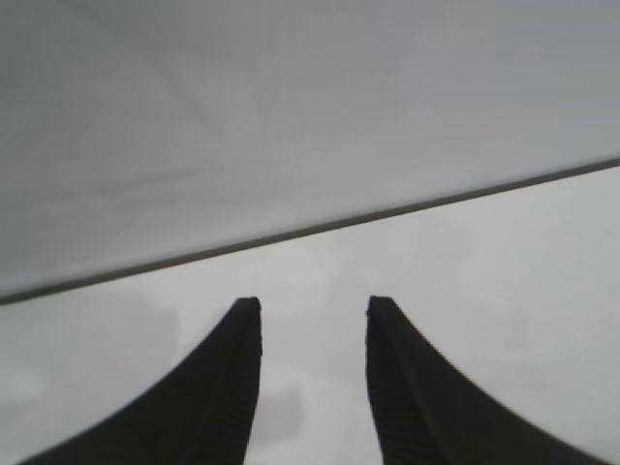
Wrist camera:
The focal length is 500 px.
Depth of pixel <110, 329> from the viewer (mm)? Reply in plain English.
The distance from the camera to pixel <110, 329> is 278 mm.
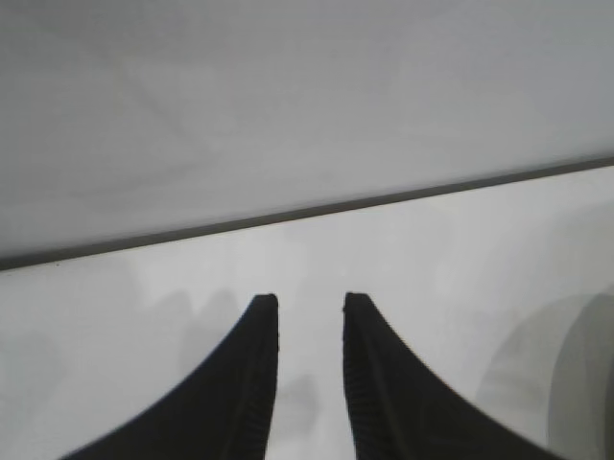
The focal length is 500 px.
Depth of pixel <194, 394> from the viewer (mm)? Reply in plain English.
The distance from the camera to pixel <194, 394> is 77 mm.
